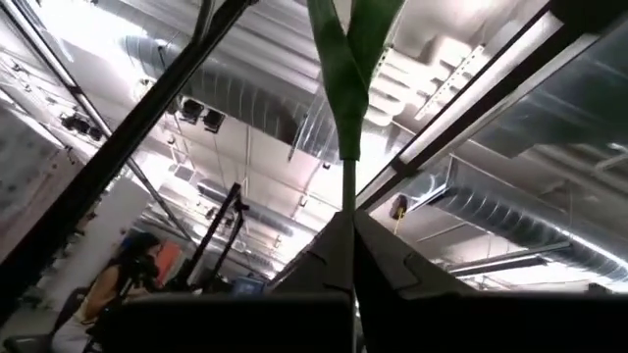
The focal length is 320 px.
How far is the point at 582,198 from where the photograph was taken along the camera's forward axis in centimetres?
247.1

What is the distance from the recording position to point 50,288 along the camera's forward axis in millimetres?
4275

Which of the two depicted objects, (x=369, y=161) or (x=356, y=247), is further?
(x=369, y=161)

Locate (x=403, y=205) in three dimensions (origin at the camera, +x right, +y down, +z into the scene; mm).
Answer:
(1033, 349, 3590)

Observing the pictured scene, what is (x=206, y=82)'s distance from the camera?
263.6 centimetres

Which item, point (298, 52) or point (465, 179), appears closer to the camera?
point (298, 52)

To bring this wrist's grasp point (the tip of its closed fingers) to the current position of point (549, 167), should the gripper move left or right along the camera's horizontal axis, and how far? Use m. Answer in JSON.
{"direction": "right", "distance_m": 1.760}

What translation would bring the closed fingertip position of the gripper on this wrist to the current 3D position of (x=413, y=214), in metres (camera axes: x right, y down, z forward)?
(1.232, 0.469, 3.789)

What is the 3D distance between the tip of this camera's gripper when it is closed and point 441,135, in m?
1.56

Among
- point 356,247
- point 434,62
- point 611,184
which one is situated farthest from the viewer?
point 611,184

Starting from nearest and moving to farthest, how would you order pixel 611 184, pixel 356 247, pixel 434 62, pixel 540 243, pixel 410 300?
pixel 410 300
pixel 356 247
pixel 434 62
pixel 611 184
pixel 540 243

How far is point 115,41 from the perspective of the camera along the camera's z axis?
101.01 inches

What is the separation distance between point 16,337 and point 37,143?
128.6 centimetres

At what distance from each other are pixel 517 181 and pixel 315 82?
1.89 meters

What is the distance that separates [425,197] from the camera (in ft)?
9.13

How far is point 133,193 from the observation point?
4.98 meters

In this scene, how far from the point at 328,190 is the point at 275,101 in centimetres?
190.1

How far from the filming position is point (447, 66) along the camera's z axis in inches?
70.00

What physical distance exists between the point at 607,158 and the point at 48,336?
11.973ft

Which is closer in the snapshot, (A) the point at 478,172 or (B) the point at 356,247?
(B) the point at 356,247

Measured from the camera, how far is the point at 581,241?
8.262ft

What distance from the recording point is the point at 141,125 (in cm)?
53.1

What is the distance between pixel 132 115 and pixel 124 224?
5062mm

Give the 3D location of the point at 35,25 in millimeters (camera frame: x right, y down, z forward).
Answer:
(-2268, -1227, 2587)

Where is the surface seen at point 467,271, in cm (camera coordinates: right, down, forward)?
(195.2, 121.5, 397.3)

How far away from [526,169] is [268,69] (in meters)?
2.16

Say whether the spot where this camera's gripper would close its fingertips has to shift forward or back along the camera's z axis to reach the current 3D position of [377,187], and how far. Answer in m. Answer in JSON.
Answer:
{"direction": "forward", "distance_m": 2.216}
